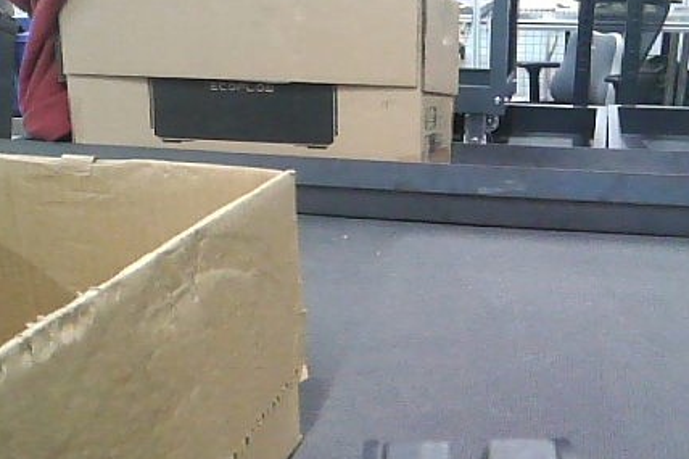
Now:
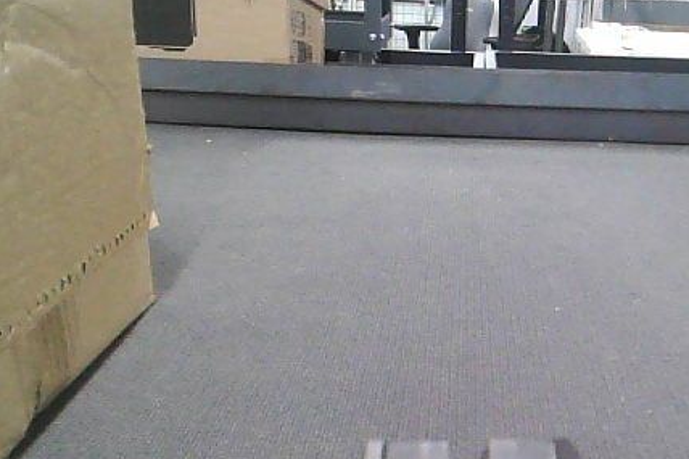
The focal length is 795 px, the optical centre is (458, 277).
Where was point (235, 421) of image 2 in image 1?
out of view
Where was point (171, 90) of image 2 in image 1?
[313, 185]
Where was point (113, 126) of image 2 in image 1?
[275, 306]
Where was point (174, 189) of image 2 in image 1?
[315, 296]
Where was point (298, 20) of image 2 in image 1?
[430, 114]
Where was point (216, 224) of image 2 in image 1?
[353, 343]
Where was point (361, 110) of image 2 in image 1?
[487, 205]
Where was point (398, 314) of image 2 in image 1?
out of view
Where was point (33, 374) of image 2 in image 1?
out of view
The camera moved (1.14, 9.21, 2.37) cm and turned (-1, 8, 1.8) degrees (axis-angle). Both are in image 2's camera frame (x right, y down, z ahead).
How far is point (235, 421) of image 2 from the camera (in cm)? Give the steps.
Same point in image 1: out of view, so can't triangulate
Depth by eye ≈ 38.2 cm
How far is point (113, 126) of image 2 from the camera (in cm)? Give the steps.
Same point in image 1: (275, 306)
Lens distortion: small
With the camera's turn undone = (275, 306) rotated by (1, -8, -1.8) degrees = (154, 301)
Shift in y = 301 - 126 = 175 px
Pixels from centre = 301 - 277 = 24 px
Depth = (focal length × move down - pixels from centre × move ahead) / shift = (795 × 9.21 - 24 × 2.37) / 175 = (7321.95 - 56.88) / 175 = 7265.07 / 175 = 41.5 cm
